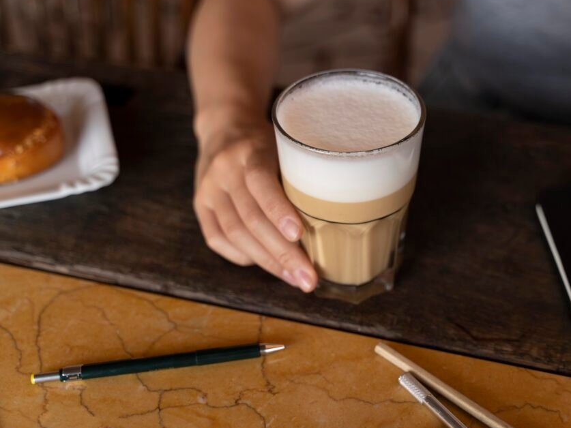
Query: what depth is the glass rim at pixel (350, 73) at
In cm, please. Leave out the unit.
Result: 52.6
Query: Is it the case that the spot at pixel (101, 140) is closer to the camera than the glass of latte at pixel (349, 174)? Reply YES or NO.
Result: NO
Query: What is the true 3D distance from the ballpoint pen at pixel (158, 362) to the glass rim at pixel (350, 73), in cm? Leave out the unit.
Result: 19.7
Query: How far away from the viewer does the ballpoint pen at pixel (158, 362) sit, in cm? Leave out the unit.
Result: 50.5
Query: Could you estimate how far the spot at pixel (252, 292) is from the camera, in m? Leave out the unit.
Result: 0.554
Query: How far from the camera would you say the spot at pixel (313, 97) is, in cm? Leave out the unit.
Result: 51.7
